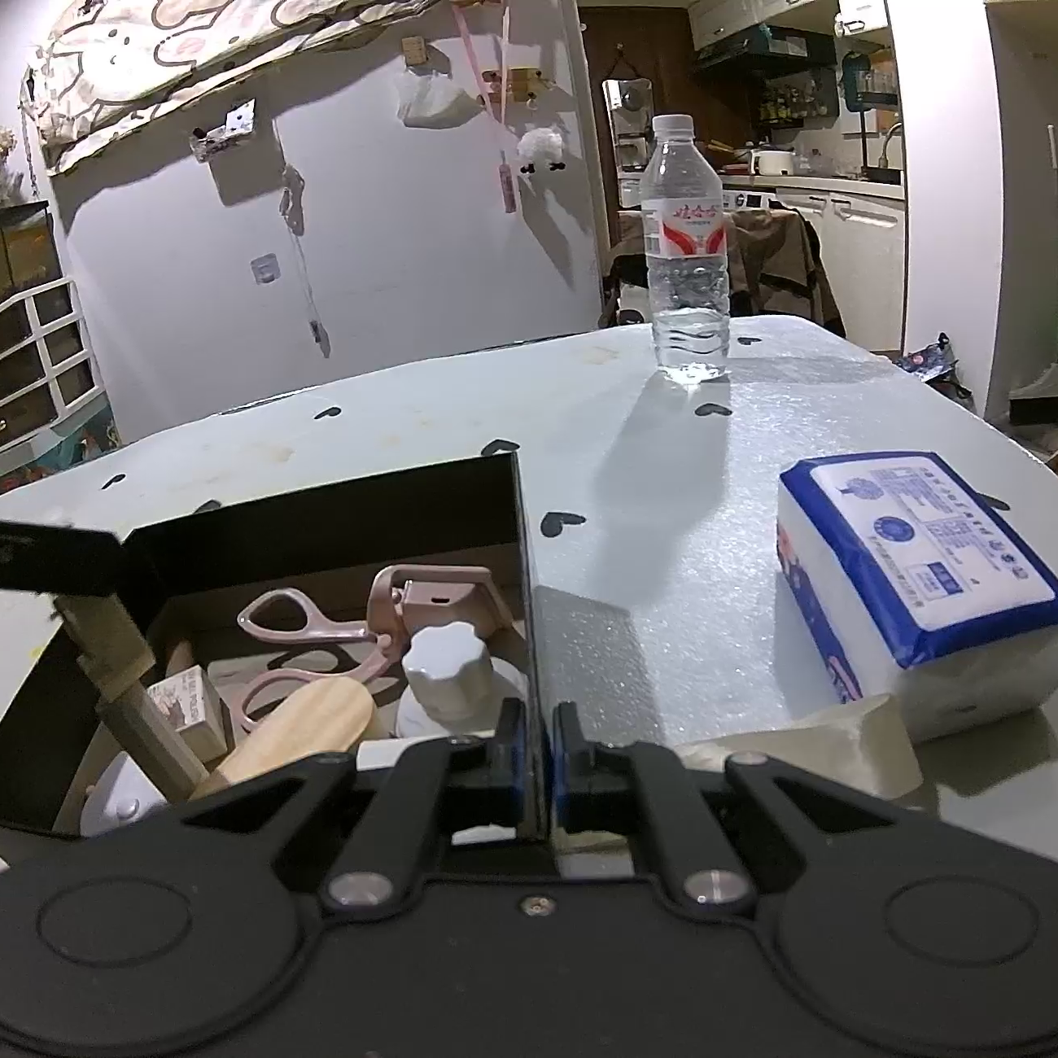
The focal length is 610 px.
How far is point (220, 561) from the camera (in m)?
0.258
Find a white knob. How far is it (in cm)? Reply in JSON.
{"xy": [447, 662], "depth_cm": 19.1}
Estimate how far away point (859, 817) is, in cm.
6.7
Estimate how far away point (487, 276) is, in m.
1.081
